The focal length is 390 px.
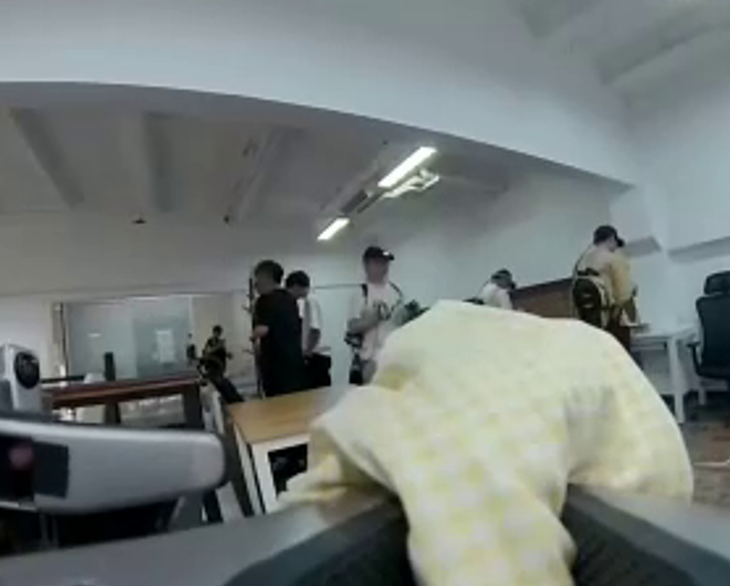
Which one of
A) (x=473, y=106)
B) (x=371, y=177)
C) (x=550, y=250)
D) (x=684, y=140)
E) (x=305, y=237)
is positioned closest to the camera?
(x=473, y=106)

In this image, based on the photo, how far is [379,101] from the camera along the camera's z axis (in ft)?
6.161

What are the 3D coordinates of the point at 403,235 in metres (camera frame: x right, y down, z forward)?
(0.565, -0.896, 6.194)

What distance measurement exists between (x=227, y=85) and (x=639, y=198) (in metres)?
3.100

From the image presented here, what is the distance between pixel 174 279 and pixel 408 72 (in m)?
5.613

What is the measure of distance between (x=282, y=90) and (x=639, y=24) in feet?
8.799

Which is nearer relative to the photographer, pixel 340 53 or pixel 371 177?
pixel 340 53

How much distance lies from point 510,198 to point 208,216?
4.806m

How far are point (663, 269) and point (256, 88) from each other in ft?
10.627

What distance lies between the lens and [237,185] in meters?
5.420

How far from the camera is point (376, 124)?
1930mm

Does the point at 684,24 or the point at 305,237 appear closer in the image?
the point at 684,24

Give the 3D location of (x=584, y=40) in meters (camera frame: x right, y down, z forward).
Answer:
(1.589, -2.062, 2.503)

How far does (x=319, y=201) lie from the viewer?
247.14 inches

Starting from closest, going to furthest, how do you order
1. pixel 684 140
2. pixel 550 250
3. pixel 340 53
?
pixel 340 53 < pixel 684 140 < pixel 550 250

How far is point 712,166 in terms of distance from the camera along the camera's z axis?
2257 millimetres

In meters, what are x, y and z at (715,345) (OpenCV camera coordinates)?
(2.644, 0.426, 2.239)

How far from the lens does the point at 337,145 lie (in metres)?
4.547

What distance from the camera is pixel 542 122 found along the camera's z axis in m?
2.345

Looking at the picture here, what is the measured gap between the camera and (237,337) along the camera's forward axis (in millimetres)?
7203

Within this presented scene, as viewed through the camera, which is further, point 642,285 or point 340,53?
point 642,285

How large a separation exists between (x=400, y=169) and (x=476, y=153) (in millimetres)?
1860

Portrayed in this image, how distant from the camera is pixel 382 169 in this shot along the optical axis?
4707mm
